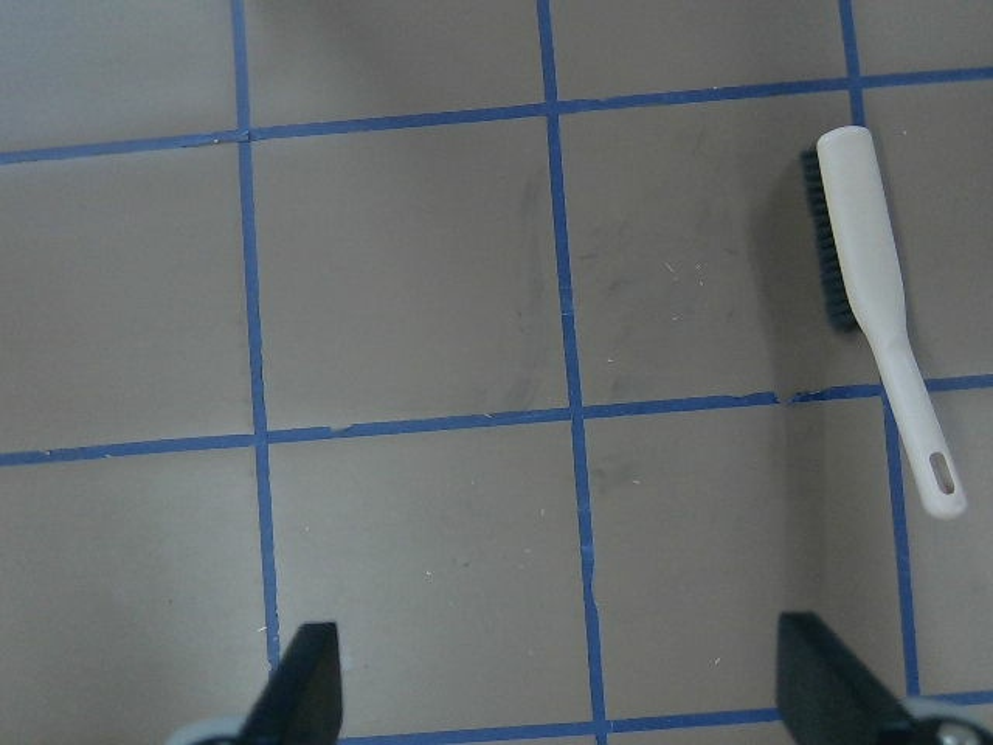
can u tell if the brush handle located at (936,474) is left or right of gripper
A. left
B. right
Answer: B. right
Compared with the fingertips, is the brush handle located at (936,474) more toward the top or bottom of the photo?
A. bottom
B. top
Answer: B. top
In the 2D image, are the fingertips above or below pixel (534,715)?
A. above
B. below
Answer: A. above
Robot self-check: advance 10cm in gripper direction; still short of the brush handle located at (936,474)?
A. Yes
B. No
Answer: A. Yes
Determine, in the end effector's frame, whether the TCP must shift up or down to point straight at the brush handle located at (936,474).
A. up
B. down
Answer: B. down
